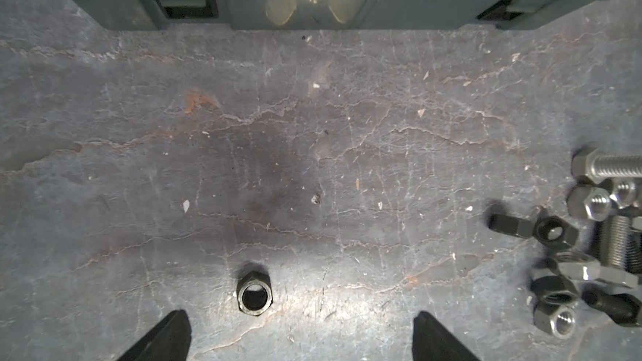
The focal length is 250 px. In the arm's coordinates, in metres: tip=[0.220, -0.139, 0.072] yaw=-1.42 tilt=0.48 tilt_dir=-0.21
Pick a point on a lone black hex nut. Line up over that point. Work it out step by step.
Lone black hex nut: pixel (255, 295)
Spot straight below the gripper: (275, 268)
Offset right in the image ≈ -0.014 m
Offset up in the image ≈ -0.012 m
Image right, in the arm's axes = (cos(yaw), sin(yaw)) = (cos(-1.42), sin(-1.42)) = (0.150, -0.989)
Image up, in the arm's axes = (-sin(yaw), cos(yaw)) = (0.989, 0.150)
Move = offset right · image right + offset up · image up = -0.014 · (0.150, -0.989) + (-0.012) · (0.989, 0.150) = (-0.014, 0.012) m
Goal = tip + move = (0.220, -0.139) + (-0.014, 0.012) = (0.206, -0.127) m
Length of the move = √((-0.014)² + 0.012²) = 0.018 m
Lined up to begin with (within 0.02 m)? 0.018 < 0.02, so yes
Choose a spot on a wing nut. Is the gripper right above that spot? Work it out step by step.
Wing nut: pixel (281, 7)
Spot straight below the gripper: (275, 268)
Offset right in the image ≈ 0.000 m
Offset up in the image ≈ 0.139 m
Image right, in the arm's axes = (cos(yaw), sin(yaw)) = (cos(-1.42), sin(-1.42)) = (0.150, -0.989)
Image up, in the arm's axes = (-sin(yaw), cos(yaw)) = (0.989, 0.150)
Move = offset right · image right + offset up · image up = 0.000 · (0.150, -0.989) + 0.139 · (0.989, 0.150) = (0.137, 0.021) m
Goal = tip + move = (0.220, -0.139) + (0.137, 0.021) = (0.357, -0.118) m
Length of the move = √(0.137² + 0.021²) = 0.139 m
Lined up (within 0.02 m)? 0.139 ≥ 0.02, so no
